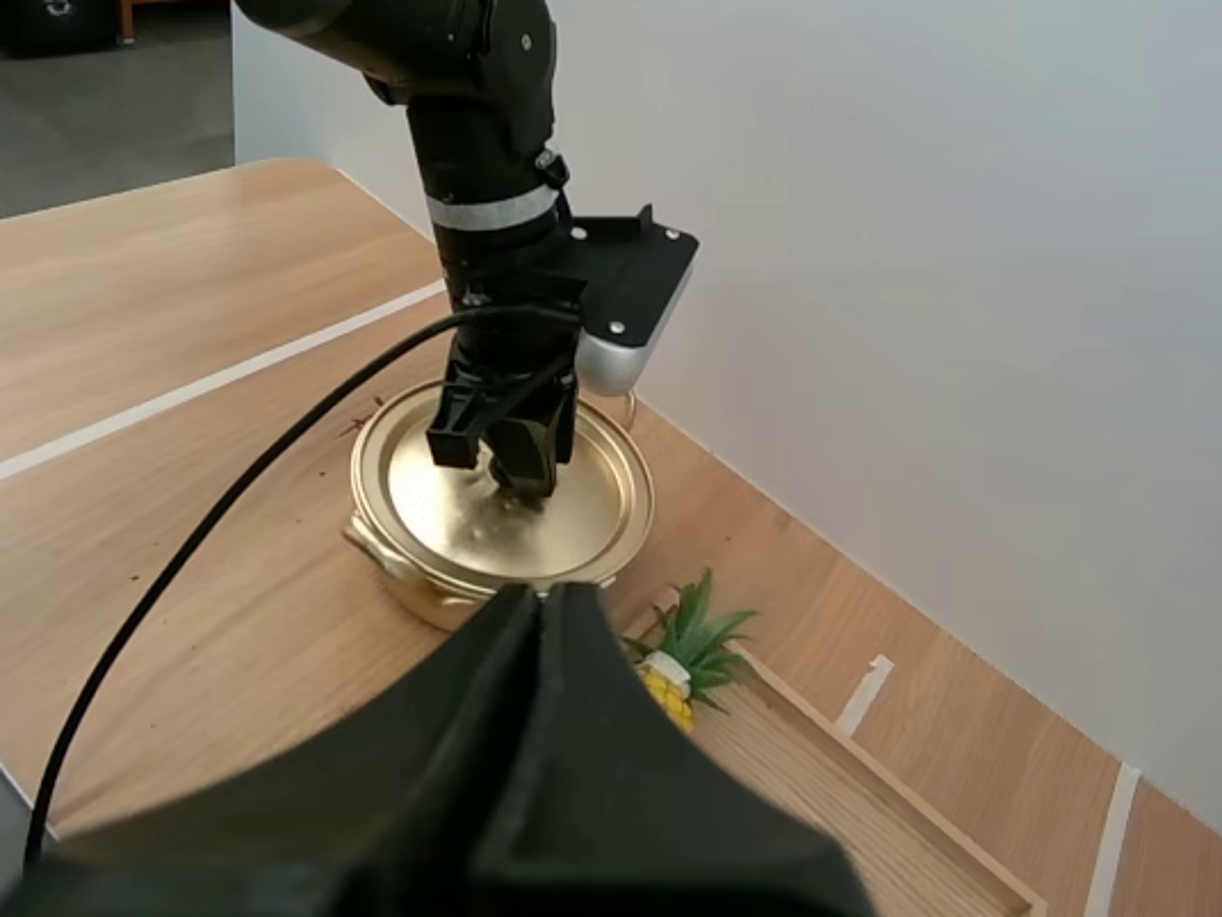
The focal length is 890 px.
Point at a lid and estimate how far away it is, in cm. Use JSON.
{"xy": [473, 534], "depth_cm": 46.9}
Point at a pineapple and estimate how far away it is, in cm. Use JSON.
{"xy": [685, 664], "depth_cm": 46.9}
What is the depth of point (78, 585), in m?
0.46
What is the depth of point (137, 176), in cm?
183.7
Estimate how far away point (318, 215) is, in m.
0.76
